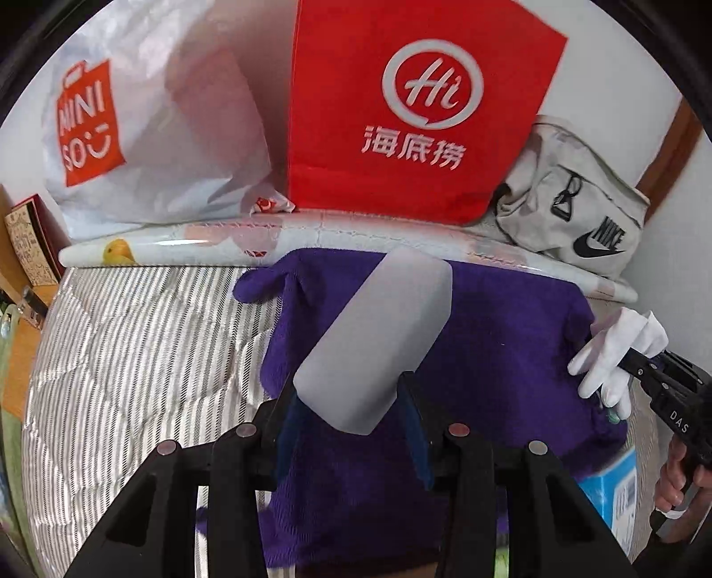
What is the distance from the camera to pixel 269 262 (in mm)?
209

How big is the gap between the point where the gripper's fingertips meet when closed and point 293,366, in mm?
42

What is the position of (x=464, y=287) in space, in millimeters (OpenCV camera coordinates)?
(100, -19, 227)

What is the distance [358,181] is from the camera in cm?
24.5

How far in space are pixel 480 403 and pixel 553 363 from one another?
0.112m

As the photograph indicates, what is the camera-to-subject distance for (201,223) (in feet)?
0.645

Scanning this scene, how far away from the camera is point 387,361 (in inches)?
4.18

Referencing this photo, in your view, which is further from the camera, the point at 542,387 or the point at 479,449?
the point at 542,387

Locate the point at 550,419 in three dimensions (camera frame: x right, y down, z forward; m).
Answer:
(0.187, 0.104, 0.191)

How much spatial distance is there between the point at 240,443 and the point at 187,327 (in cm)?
15.6

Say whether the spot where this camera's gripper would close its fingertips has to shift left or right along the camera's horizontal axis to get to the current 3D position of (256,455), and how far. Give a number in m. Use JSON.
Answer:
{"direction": "left", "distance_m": 0.028}

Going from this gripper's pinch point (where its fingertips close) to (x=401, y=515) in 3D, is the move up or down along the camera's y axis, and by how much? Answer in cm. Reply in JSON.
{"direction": "down", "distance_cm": 9.8}

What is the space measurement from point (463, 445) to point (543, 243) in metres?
0.312

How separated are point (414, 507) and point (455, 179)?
286 mm

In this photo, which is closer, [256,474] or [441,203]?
[256,474]

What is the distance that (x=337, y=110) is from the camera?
0.181 meters

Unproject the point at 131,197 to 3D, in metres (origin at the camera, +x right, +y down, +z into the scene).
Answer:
(-0.174, -0.088, 0.151)

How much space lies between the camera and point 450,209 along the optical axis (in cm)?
27.5

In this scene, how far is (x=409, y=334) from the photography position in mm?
111

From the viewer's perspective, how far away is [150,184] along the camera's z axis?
15.0 cm

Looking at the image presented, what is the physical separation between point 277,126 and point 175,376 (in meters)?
0.239

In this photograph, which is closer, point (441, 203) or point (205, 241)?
point (205, 241)

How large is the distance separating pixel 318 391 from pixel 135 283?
0.218 meters

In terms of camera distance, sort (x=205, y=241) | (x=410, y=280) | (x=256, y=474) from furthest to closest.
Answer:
(x=205, y=241) → (x=410, y=280) → (x=256, y=474)

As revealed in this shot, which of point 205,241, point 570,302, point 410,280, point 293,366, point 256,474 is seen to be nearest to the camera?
point 256,474

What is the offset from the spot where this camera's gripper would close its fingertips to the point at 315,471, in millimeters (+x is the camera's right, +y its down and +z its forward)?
(-22, 64, 14)

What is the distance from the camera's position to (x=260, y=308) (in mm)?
209
